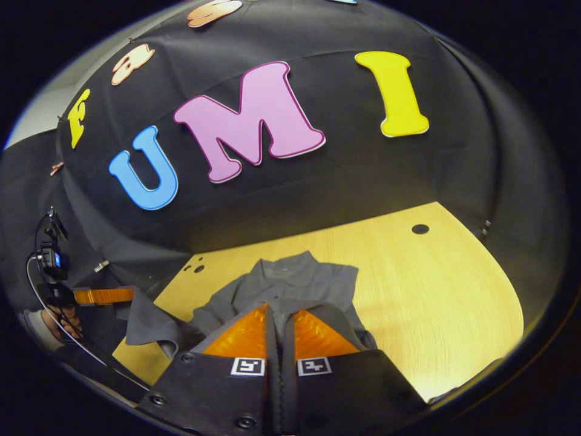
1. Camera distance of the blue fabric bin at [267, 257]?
This photo doesn't show any blue fabric bin.
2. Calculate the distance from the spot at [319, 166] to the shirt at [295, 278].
About 35.4 cm.
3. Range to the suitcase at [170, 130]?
There isn't a suitcase in this view.
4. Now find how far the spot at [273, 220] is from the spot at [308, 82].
About 50.6 cm.
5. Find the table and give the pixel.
[434, 290]
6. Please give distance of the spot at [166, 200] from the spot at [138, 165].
About 19.2 cm.
